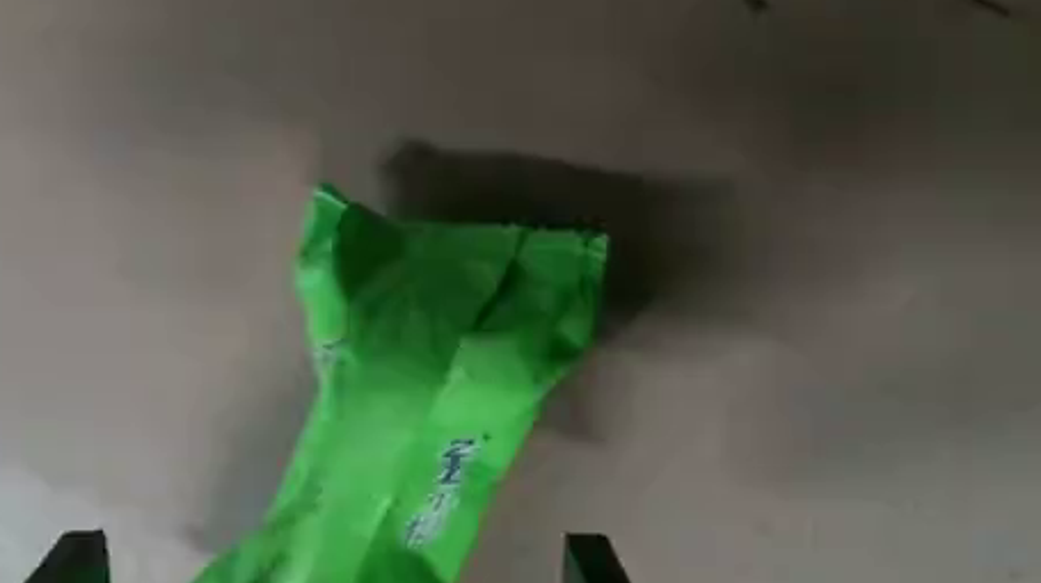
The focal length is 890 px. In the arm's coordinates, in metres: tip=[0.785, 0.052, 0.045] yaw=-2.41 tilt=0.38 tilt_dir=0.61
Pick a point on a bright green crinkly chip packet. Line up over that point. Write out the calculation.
Bright green crinkly chip packet: pixel (444, 328)
Where the gripper would land: (341, 551)
Error right in the picture ≈ 0.018 m
Error up in the picture ≈ 0.040 m
Picture right, in the arm's axes = (cos(yaw), sin(yaw)) = (cos(-2.41), sin(-2.41)) = (-0.744, -0.668)
Picture up, in the arm's axes = (-sin(yaw), cos(yaw)) = (0.668, -0.744)
Move = error right × picture right + error up × picture up = 0.018 × (-0.744, -0.668) + 0.040 × (0.668, -0.744) = (0.013, -0.042) m
Goal = tip + move = (0.785, 0.052) + (0.013, -0.042) = (0.798, 0.010) m
Distance to move = √(0.013² + (-0.042)²) = 0.044 m
Lined up before moving (within 0.02 m)? 0.044 ≥ 0.02, so no
